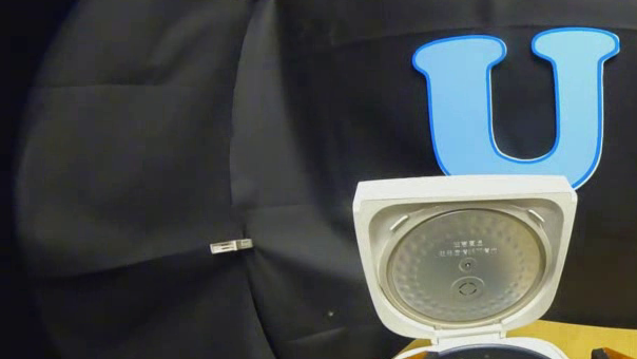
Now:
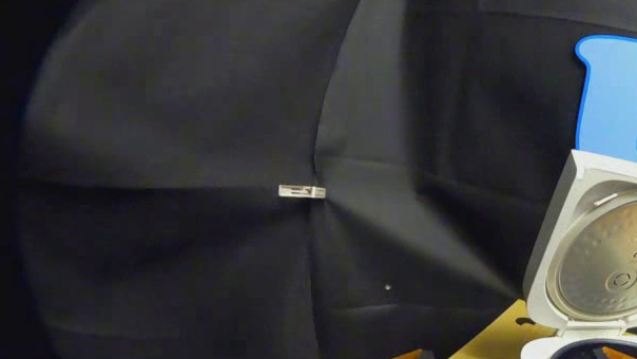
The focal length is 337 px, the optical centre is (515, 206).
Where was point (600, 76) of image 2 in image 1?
[439, 82]
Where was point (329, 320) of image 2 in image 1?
[289, 351]
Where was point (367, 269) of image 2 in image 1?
[308, 301]
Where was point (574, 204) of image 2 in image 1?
[365, 234]
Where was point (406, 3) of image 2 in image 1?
[278, 54]
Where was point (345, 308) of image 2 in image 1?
[298, 338]
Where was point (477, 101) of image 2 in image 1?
[348, 132]
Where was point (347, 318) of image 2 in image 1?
[304, 347]
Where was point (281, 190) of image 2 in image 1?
[213, 248]
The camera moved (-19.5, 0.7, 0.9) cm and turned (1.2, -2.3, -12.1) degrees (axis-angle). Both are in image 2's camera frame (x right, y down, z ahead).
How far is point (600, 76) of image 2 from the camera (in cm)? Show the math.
In image 1: (439, 82)
Lens distortion: too large to triangulate
Estimated depth ≈ 51.4 cm
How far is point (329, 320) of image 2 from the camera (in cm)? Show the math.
In image 1: (289, 351)
Lens distortion: too large to triangulate
Estimated depth ≈ 63.6 cm
